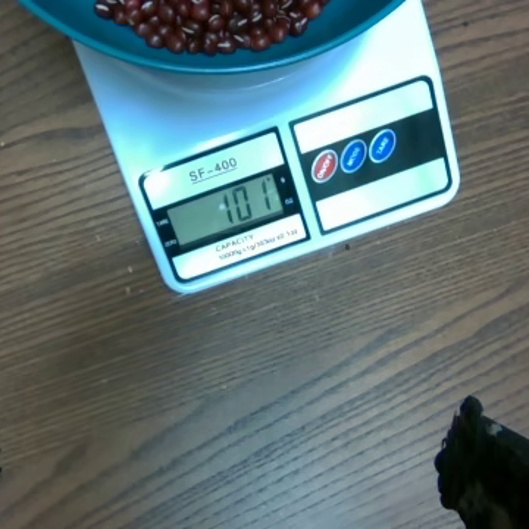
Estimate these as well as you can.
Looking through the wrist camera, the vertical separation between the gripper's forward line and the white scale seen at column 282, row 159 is 1.9 cm up.
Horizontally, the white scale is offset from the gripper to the right.
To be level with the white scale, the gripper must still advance 15.1 cm.
